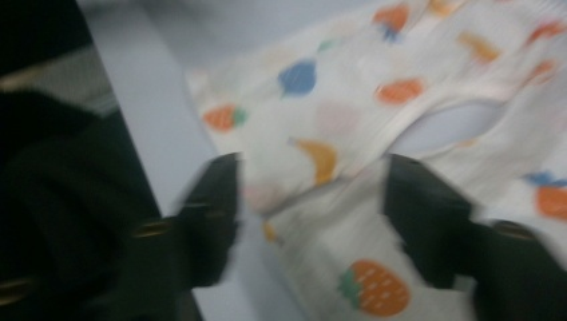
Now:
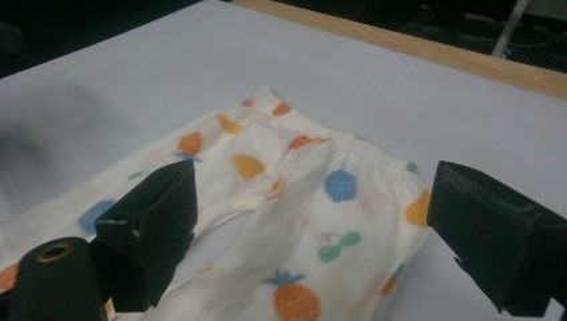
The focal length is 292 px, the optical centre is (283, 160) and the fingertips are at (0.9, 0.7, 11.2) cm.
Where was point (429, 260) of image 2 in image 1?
out of view
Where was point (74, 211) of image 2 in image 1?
[268, 71]
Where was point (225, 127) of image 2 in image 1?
[432, 6]
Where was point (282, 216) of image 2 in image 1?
[545, 106]
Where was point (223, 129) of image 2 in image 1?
[430, 7]
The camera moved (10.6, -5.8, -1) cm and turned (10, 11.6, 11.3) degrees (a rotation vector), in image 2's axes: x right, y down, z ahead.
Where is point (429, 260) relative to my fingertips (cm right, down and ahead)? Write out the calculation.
Match in image 1: out of view, so can't triangulate
Depth: about 19.2 cm
Right of the camera: about 9.8 cm
Down from the camera: about 6.6 cm
From the fingertips = (right, down, depth) - fingertips = (9.8, 6.6, 19.2) - (0.9, 0.7, 11.2) = (8.9, 5.9, 8.0) cm
Is that point where the fingertips would close? no
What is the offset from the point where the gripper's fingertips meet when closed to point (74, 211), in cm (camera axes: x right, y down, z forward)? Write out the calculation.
Match in image 1: (268, 71)
Lens distortion: small
Corrected for the turn = (268, 71) rotated by (-10, -11.6, -11.3) degrees = (197, 132)
Shift in x = 197 - 74 = 123 px
Pixels from centre = 197 - 283 = -86 px
Depth = (focal length * move right - pixels from centre * move ahead) / shift = (292 * 10.6 - (-86) * (-1)) / 123 = (3095.2 - 86) / 123 = 3009.2 / 123 = 24.5 cm
Right of the camera: about -17.7 cm
Down from the camera: about 4.4 cm
From the fingertips = (right, down, depth) - fingertips = (-17.7, 4.4, 24.5) - (0.9, 0.7, 11.2) = (-18.6, 3.7, 13.3) cm
Is that point where the fingertips would close? no
